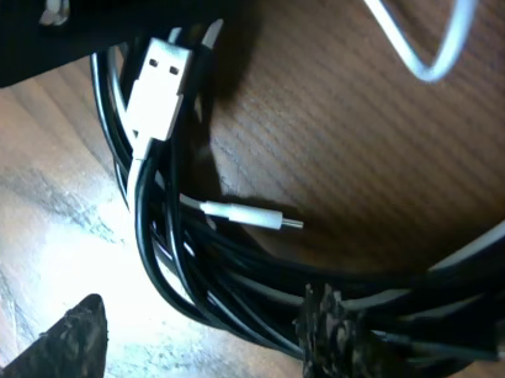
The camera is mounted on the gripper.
Which direction of camera yaw, left or right, would bring the flat USB plug at 161,79 closer to the middle of the image?
=> Left
Viewed from the camera, which direction does the thin little plug at 262,219 move if it trades places with the flat USB plug at 161,79: left or right?
=> Left
